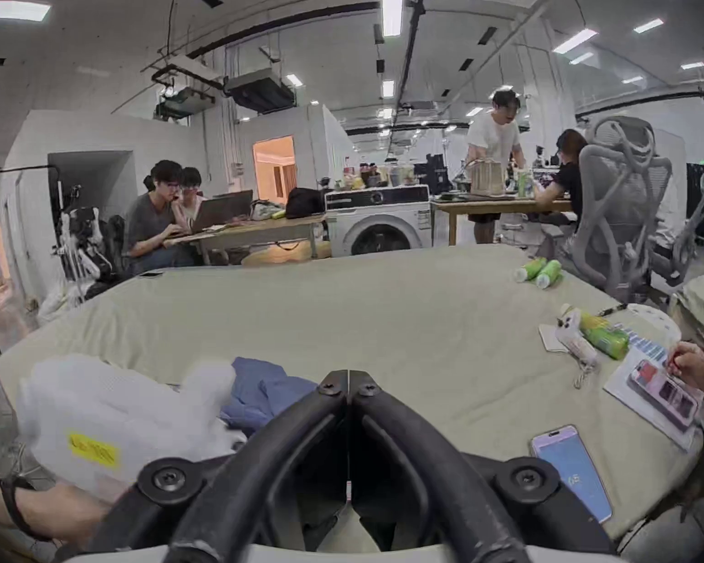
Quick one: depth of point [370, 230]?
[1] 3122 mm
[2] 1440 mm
2
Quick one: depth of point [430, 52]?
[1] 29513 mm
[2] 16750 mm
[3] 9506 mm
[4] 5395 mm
4
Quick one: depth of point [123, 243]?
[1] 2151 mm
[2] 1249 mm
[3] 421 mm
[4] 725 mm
2
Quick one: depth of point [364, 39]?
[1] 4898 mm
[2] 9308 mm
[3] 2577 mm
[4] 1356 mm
1
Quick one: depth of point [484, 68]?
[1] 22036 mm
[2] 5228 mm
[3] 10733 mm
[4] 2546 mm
2
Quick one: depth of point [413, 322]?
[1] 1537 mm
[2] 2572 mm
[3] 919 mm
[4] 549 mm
4
